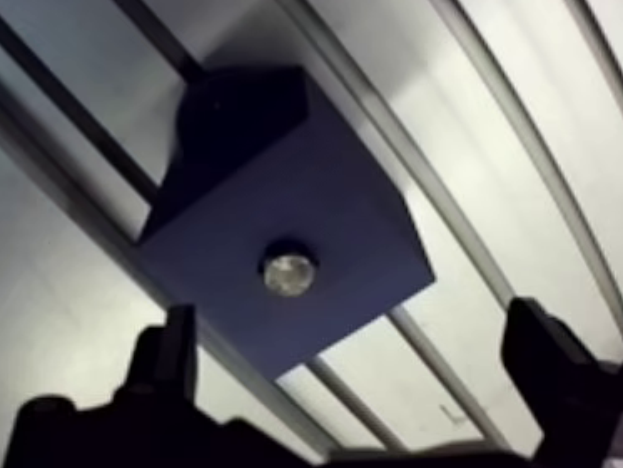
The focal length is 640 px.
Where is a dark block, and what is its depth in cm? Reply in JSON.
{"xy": [278, 179], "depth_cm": 20.1}
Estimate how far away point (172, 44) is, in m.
0.254
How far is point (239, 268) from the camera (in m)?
0.216
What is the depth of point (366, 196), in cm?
20.3
